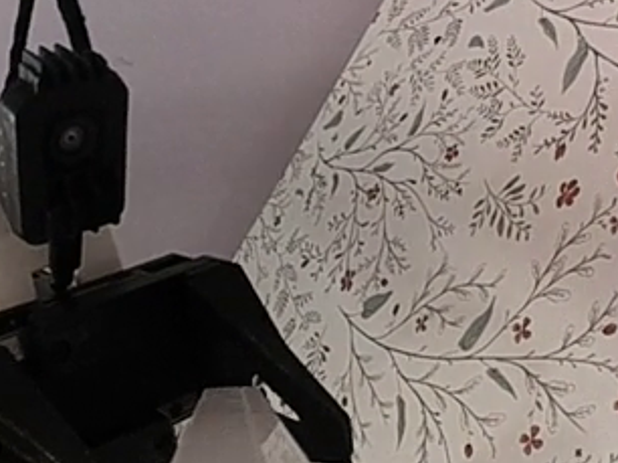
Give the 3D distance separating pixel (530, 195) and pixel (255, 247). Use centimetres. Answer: approx 37.2 cm
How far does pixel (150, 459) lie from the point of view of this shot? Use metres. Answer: That's 0.219 m.
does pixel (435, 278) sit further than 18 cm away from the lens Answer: yep
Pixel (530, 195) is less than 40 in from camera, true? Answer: yep
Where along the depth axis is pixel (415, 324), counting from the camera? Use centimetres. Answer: Looks like 43.8 cm.
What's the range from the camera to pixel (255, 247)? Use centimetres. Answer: Estimated at 71.6 cm.
